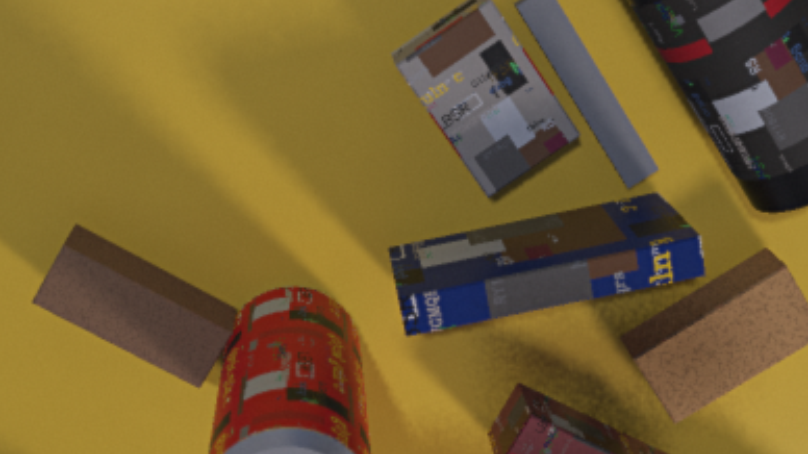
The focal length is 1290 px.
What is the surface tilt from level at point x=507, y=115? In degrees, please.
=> 0
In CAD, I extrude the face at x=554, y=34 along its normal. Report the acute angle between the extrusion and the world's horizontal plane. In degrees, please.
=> 90
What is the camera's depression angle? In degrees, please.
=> 72
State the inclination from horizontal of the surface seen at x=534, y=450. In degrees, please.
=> 0
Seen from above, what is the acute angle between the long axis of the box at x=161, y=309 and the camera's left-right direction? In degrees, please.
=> 31
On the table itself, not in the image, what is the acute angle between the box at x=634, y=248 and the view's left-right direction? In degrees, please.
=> 11
